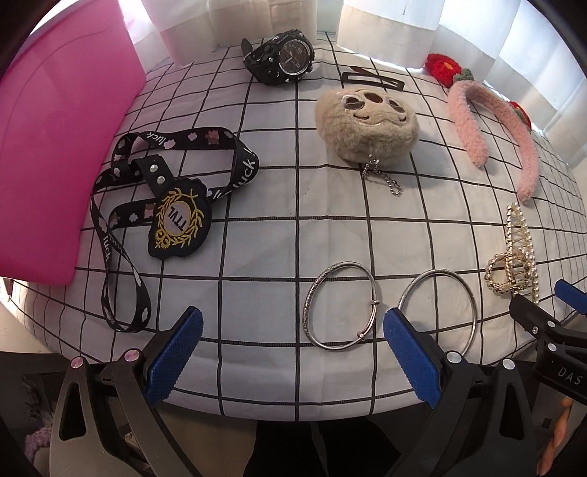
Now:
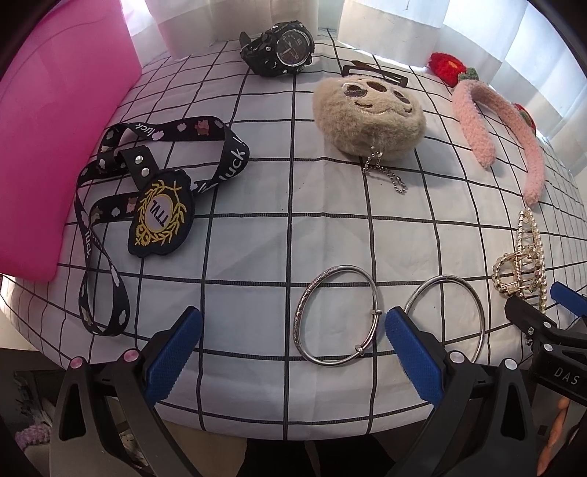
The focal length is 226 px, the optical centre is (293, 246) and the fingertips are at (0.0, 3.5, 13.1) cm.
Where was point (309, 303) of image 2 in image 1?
[316, 295]
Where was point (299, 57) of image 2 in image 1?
[300, 66]
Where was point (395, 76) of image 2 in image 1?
[392, 80]
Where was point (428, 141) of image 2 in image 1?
[423, 144]
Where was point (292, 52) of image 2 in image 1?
[294, 61]
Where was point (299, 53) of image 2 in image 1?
[300, 61]
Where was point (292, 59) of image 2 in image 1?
[294, 68]
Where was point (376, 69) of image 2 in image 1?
[374, 74]
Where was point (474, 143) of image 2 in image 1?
[468, 144]
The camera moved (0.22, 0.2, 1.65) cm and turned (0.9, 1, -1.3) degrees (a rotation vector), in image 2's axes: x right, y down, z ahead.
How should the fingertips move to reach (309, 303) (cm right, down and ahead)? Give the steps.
In image 1: (316, 295)
Lens distortion: small
Without the rotation = (316, 295) rotated by (-0.9, -1, 1.3) degrees = (311, 299)
Shift in y = 299 − 303 = -4 px, too small to triangulate
Estimated depth ≈ 11.3 cm
Right of the camera = (x − centre x) × depth / focal length = (309 − 293) × 11.3 / 226 = 0.8 cm
Down from the camera = (y − centre y) × depth / focal length = (303 − 246) × 11.3 / 226 = 2.9 cm
From the fingertips = (right, down, depth) − fingertips = (0.8, 2.9, 11.3) − (0.0, 3.5, 13.1) = (0.8, -0.6, -1.8) cm
Would closing now pinch that exact spot? yes
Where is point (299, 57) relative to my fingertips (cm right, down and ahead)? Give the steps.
In image 1: (300, 66)
Lens distortion: too large to triangulate
Estimated depth ≈ 15.2 cm
Right of the camera ≈ 0.5 cm
Down from the camera ≈ -17.1 cm
From the fingertips = (right, down, depth) − fingertips = (0.5, -17.1, 15.2) − (0.0, 3.5, 13.1) = (0.5, -20.6, 2.1) cm
Would closing now pinch that exact spot? no
